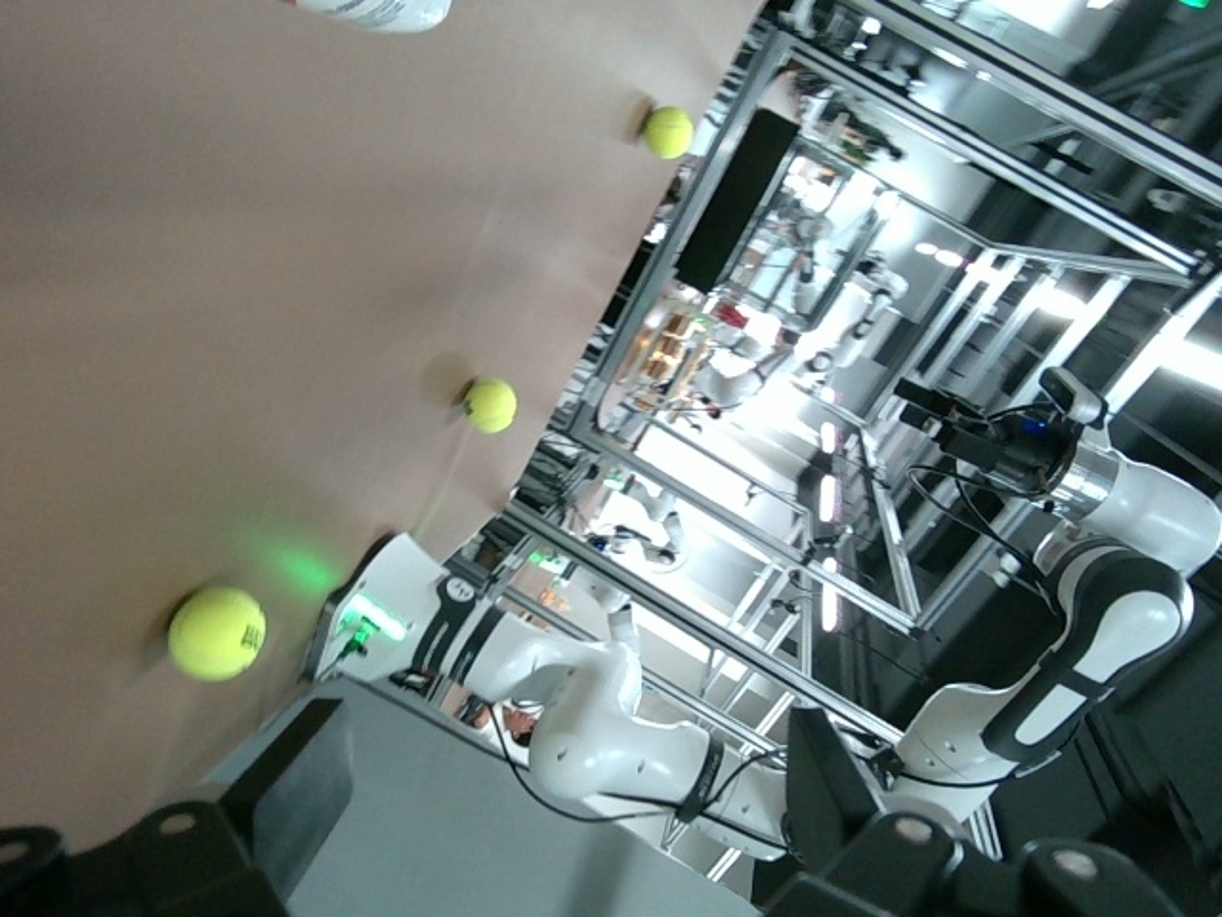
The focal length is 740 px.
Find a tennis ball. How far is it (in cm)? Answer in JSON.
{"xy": [218, 629], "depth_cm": 55.1}
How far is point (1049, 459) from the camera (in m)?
0.626
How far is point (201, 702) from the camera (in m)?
0.695
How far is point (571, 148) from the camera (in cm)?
80.3
